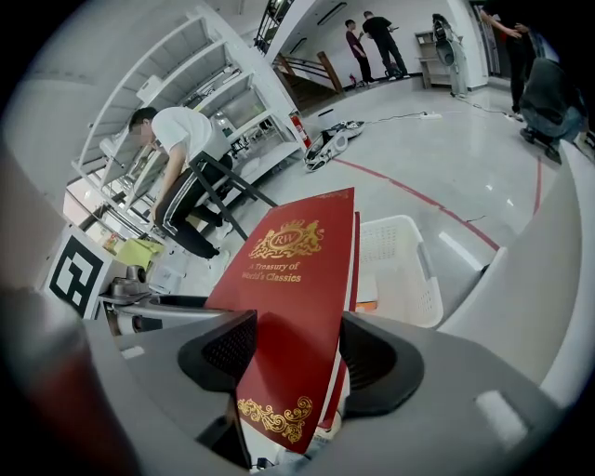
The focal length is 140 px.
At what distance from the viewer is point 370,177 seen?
720 mm

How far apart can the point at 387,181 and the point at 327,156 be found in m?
0.589

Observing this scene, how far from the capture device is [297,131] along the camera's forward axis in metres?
1.150

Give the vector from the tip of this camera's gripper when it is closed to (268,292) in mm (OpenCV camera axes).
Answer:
(-18, -11, 7)

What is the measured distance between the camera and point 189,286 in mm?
1187

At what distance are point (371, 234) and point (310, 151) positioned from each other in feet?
3.724

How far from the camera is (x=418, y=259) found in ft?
0.819

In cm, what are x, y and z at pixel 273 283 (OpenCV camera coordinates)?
(-2.0, 3.5, 11.6)

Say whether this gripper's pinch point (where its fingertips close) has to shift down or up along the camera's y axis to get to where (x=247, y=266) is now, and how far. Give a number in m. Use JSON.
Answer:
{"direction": "up", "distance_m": 0.028}

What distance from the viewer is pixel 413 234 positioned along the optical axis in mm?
267

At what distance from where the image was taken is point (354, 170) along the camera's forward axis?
2.711 feet

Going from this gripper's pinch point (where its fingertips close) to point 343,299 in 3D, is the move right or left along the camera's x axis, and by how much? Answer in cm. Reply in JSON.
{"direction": "right", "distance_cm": 3.8}

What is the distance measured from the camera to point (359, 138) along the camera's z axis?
1.064 metres

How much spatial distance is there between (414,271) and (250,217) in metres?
1.198

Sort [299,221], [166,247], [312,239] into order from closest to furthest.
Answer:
[312,239] → [299,221] → [166,247]

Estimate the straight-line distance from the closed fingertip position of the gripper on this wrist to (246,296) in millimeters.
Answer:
41

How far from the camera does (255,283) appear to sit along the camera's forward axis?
123mm

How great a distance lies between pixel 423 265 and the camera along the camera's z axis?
0.231m

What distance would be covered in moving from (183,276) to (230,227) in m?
0.912

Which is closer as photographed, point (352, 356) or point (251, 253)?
point (352, 356)

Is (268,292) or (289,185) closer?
(268,292)

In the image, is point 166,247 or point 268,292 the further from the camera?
point 166,247

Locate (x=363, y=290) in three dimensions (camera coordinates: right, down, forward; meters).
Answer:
(0.158, 0.114, 0.306)

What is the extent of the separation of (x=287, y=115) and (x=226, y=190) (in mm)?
1011

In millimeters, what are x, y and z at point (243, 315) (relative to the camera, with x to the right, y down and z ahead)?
(-33, 45, 78)

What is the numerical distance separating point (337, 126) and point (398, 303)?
5.104 ft

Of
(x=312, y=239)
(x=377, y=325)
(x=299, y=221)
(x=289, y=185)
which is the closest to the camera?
(x=377, y=325)
